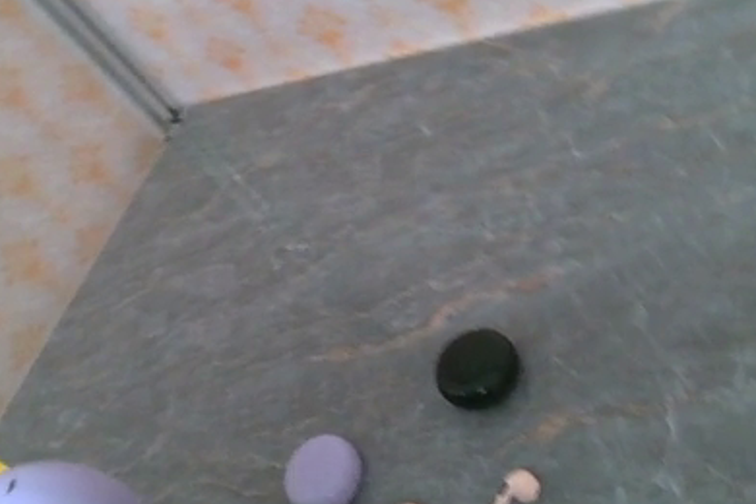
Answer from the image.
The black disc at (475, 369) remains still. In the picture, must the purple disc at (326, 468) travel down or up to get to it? Up.
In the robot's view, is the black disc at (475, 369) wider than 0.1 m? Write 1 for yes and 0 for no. 0
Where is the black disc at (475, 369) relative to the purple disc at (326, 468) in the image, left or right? Right.
